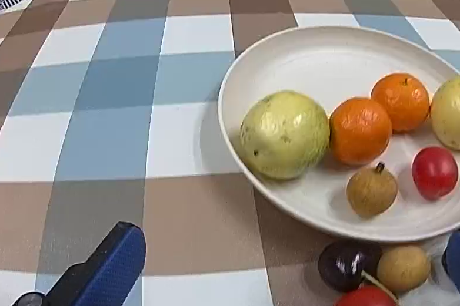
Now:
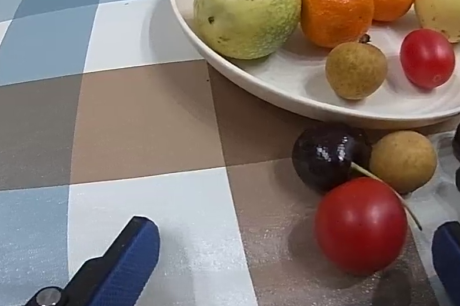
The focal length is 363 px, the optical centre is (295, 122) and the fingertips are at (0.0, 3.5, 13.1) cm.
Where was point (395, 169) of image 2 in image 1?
[394, 278]
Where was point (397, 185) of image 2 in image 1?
[396, 289]
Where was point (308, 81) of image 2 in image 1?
[333, 197]
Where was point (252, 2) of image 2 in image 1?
[289, 143]
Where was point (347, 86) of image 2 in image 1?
[362, 211]
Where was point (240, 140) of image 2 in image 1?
[278, 247]
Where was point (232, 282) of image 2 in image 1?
out of view
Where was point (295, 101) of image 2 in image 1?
[320, 226]
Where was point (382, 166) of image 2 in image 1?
[385, 275]
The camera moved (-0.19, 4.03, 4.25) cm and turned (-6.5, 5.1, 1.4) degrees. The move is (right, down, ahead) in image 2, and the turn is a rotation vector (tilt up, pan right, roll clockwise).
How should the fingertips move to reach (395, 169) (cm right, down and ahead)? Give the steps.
Match in image 1: (394, 278)
Lens distortion: too large to triangulate
Depth ≈ 13.8 cm
Right of the camera = (x − centre x) × depth ÷ focal length = (395 − 295) × 13.8 ÷ 363 = 3.8 cm
Down from the camera = (y − centre y) × depth ÷ focal length = (169 − 122) × 13.8 ÷ 363 = 1.8 cm
From the fingertips = (right, down, depth) − fingertips = (3.8, 1.8, 13.8) − (0.0, 3.5, 13.1) = (3.8, -1.7, 0.7) cm
Would closing now pinch that exact spot? maybe
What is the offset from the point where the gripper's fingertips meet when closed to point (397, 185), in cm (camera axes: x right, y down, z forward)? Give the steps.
Match in image 1: (396, 289)
Lens distortion: too large to triangulate
Depth ≈ 14.1 cm
Right of the camera = (x − centre x) × depth ÷ focal length = (397 − 295) × 14.1 ÷ 363 = 4.0 cm
Down from the camera = (y − centre y) × depth ÷ focal length = (185 − 122) × 14.1 ÷ 363 = 2.4 cm
From the fingertips = (right, down, depth) − fingertips = (4.0, 2.4, 14.1) − (0.0, 3.5, 13.1) = (4.0, -1.1, 1.0) cm
Would closing now pinch that exact spot? maybe
